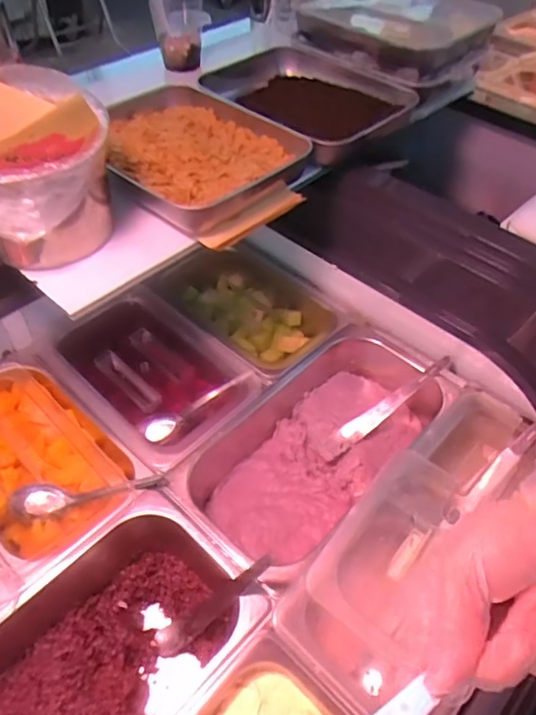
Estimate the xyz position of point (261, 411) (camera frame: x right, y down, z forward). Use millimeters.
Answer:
(-8, 67, 707)

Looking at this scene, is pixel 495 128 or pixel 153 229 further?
pixel 495 128

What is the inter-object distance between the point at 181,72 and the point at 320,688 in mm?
786

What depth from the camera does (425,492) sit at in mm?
569

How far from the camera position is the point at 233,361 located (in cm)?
68.6

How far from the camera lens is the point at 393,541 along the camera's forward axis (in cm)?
55.6

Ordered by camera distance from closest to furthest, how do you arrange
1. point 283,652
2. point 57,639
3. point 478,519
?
point 478,519 → point 283,652 → point 57,639

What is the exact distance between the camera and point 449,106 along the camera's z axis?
0.85 metres

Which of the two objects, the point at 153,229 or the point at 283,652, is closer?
the point at 283,652

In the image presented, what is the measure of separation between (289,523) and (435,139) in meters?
0.62

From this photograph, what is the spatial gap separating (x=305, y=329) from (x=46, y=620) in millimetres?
485

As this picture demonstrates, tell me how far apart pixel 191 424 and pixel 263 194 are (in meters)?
0.26

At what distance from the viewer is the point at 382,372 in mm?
748

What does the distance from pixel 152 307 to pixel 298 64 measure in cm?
39.6

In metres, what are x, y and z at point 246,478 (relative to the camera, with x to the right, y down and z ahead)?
(-0.024, 0.140, 0.661)

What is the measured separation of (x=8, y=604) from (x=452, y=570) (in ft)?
1.30

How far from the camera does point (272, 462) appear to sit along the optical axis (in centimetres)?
67.1

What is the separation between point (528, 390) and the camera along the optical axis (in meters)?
0.64

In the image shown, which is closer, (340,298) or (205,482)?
(205,482)

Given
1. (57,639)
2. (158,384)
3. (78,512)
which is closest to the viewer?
(57,639)

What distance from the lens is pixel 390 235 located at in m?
0.69

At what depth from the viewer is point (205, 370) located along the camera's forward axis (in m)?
0.73

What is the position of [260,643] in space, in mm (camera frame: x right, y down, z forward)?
(-7, 243, 486)
